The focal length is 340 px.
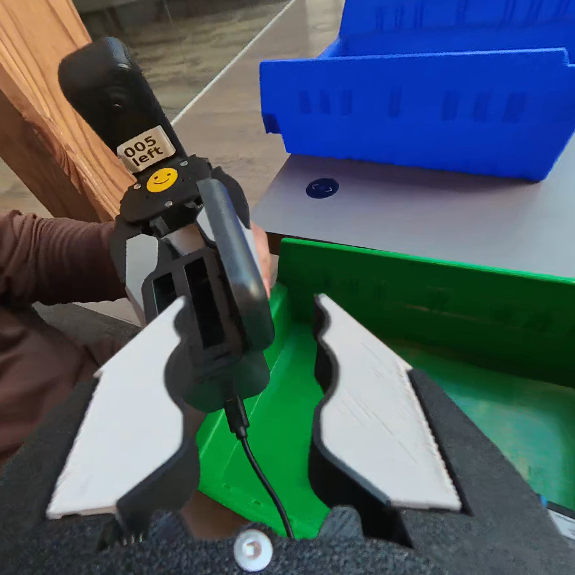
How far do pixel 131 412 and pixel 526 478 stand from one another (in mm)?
297

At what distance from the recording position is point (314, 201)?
15.01 inches

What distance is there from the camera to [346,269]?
30.8 cm

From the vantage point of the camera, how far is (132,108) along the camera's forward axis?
219mm

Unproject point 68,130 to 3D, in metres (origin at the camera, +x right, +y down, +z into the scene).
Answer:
(-0.345, -0.239, 0.535)

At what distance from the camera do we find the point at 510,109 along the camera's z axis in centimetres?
30.8

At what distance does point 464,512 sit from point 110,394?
0.080 meters

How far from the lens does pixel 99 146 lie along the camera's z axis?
588 mm

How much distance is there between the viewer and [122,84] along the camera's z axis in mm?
204

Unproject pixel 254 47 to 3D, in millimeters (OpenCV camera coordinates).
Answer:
(-313, -1967, 3140)

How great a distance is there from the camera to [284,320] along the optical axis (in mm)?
352

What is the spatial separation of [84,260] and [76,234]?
1.17 inches

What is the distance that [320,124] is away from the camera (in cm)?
39.7

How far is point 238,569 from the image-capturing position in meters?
0.044

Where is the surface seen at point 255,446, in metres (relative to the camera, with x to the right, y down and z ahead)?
(-0.031, 0.148, 0.293)
